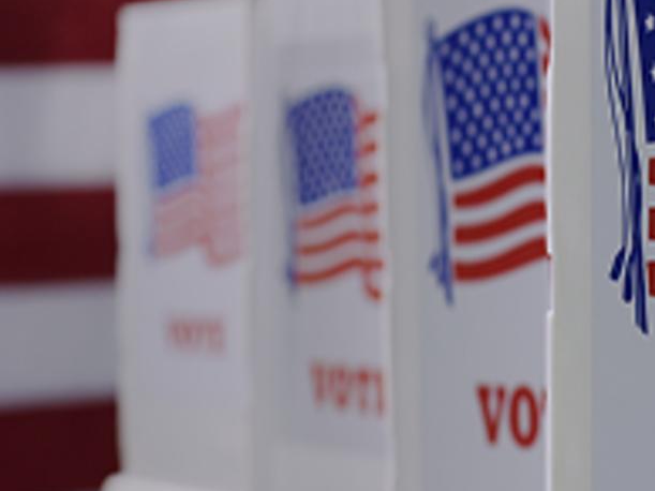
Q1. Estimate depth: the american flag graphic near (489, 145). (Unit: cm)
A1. Maybe 153.7 centimeters.

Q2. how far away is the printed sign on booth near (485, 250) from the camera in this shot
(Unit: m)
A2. 1.543 meters.

